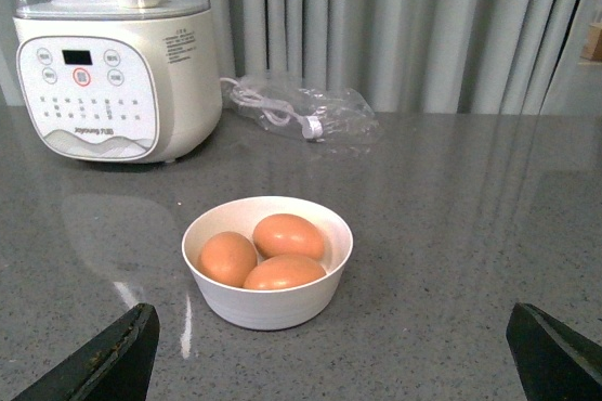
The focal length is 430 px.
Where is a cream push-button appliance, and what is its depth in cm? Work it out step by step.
Position in the image: (117, 59)
Edges: (18, 63), (213, 46)
Apparent size = √((213 − 18)² + (63 − 46)²) = 196 px
Real size ≈ 21.0 cm
Distance from the camera = focal length × real size / apparent size = 430 × 21.0 / 196 = 46.1 cm
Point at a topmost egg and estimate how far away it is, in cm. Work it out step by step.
Position in the image: (283, 234)
Edges: (252, 234), (323, 237)
Apparent size = √((323 − 252)² + (237 − 234)²) = 71 px
Real size ≈ 5.5 cm
Distance from the camera = focal length × real size / apparent size = 430 × 5.5 / 71 = 33.3 cm
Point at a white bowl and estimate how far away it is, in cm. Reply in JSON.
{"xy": [280, 308], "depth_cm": 26.8}
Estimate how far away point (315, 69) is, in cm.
68.7
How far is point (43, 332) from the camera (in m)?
0.289
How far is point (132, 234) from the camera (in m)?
0.394
